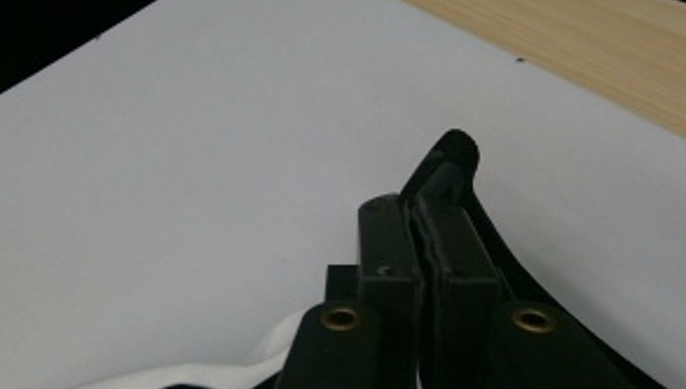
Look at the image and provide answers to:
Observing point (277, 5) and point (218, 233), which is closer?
point (218, 233)

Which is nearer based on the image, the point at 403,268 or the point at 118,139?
the point at 403,268

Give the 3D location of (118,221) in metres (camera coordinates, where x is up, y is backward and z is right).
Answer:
(-0.011, -0.210, -0.092)

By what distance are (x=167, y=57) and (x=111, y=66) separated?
3.4 centimetres

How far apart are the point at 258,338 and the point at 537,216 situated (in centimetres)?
10.0

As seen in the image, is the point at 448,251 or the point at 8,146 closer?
the point at 448,251

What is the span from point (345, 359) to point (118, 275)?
15.5 cm

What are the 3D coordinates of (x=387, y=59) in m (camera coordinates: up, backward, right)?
(0.061, -0.232, 0.020)

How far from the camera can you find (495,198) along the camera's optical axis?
0.176 metres

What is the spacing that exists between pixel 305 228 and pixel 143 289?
0.063 m

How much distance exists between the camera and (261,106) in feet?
0.761

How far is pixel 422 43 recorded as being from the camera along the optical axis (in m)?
0.234

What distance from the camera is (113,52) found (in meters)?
0.288

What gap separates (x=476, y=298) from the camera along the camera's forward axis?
0.076 m

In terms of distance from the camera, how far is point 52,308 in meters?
0.190

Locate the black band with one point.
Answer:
(453, 160)

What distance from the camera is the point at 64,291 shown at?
0.194 meters

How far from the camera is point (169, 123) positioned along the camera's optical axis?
240 millimetres
